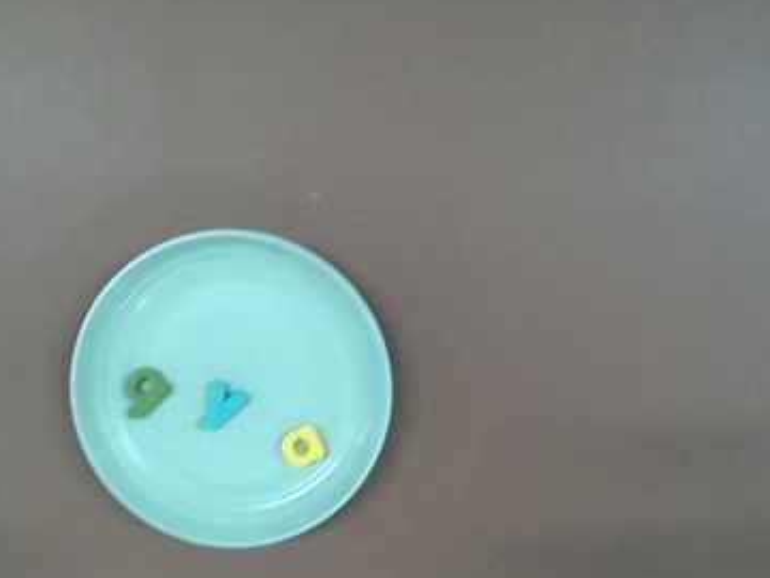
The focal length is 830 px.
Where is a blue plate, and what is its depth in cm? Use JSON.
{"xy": [244, 322], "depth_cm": 52.0}
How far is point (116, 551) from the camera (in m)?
0.557
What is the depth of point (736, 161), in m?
0.501
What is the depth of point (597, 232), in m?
0.511
